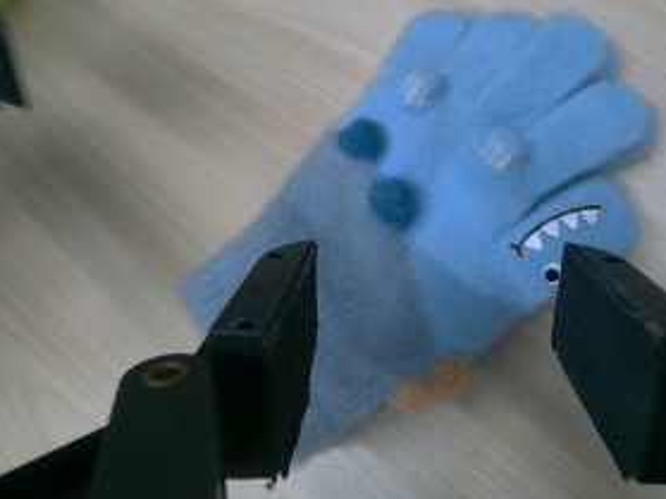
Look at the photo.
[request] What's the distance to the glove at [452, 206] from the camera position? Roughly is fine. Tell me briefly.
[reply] The glove at [452, 206] sits about 5 inches away.
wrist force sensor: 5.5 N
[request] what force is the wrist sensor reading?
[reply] 5.5 N
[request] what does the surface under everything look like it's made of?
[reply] light wood or wood-look laminate
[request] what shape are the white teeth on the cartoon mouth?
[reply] triangular
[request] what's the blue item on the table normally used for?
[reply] keeping a hand warm
